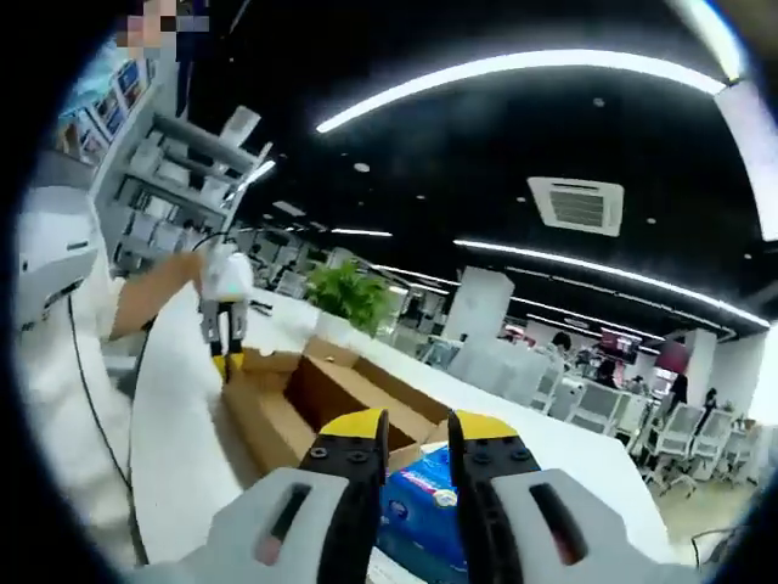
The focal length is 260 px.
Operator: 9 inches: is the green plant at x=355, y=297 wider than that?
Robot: No.
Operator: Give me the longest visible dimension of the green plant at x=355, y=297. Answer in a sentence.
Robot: It's about 12.8 inches long.
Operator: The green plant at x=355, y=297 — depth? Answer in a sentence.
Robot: The camera is 35.8 inches from the green plant at x=355, y=297.
